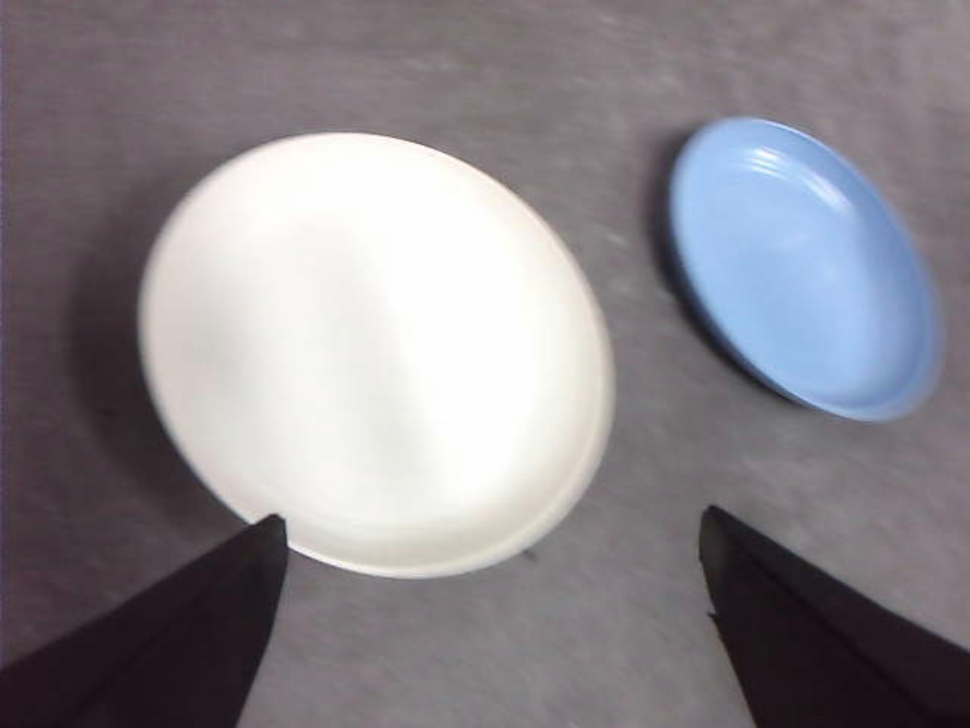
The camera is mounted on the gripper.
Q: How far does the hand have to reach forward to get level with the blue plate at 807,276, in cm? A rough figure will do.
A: 34 centimeters.
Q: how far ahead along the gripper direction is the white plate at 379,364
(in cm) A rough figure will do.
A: 19 centimeters.
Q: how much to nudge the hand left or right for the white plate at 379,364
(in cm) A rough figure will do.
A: Left 5 centimeters.
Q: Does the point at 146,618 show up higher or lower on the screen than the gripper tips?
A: Lower.
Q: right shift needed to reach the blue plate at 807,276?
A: Yes.
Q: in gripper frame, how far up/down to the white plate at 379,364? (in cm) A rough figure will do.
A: Down 4 centimeters.
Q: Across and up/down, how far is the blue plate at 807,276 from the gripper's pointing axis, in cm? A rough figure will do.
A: Right 20 centimeters and down 3 centimeters.
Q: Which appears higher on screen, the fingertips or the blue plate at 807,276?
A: The blue plate at 807,276.
